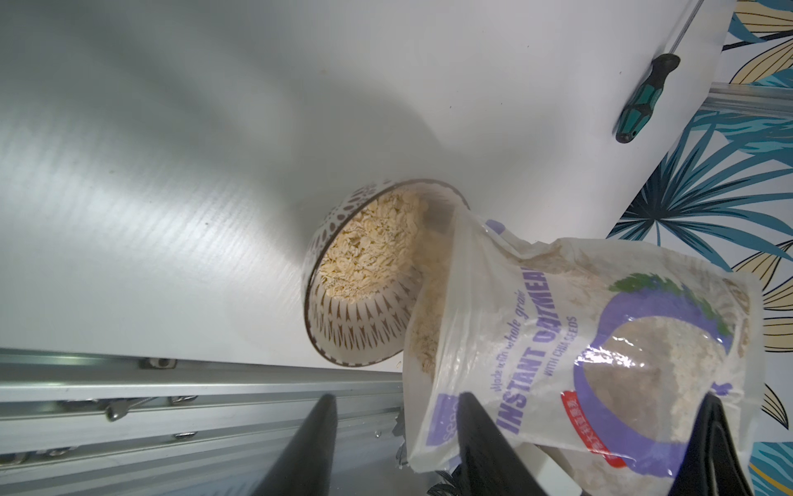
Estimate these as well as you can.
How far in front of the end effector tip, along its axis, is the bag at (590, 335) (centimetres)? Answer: 3.5 cm
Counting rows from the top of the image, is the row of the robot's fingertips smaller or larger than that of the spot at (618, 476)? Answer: Smaller
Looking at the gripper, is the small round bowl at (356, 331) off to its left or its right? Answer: Left
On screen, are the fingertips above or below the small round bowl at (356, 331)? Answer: Below
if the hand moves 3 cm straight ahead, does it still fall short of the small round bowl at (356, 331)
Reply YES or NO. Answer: YES
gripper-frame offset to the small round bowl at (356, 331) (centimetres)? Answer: Left: 2.6 cm, down: 4.3 cm and forward: 8.0 cm
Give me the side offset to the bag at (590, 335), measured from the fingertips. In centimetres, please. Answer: Right: 9.0 cm
